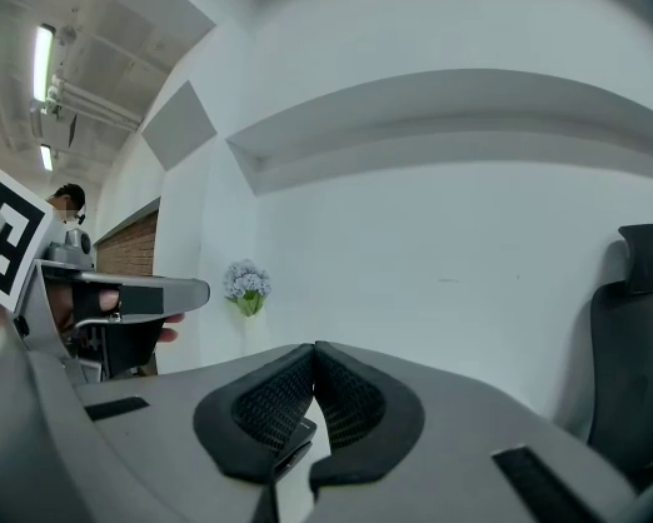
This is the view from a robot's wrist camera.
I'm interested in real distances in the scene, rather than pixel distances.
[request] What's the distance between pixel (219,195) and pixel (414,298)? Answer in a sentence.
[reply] It comes to 600 millimetres.
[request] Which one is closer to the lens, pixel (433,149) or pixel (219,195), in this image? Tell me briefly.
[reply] Closer: pixel (433,149)
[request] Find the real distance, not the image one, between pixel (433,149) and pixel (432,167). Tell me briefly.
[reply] Roughly 53 millimetres.
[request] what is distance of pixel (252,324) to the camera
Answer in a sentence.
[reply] Its depth is about 476 millimetres.
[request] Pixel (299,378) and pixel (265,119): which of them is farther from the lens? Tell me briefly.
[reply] Looks like pixel (265,119).
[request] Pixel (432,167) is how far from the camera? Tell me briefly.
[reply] Around 412 millimetres.
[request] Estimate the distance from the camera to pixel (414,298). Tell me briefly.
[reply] Estimated at 424 millimetres.
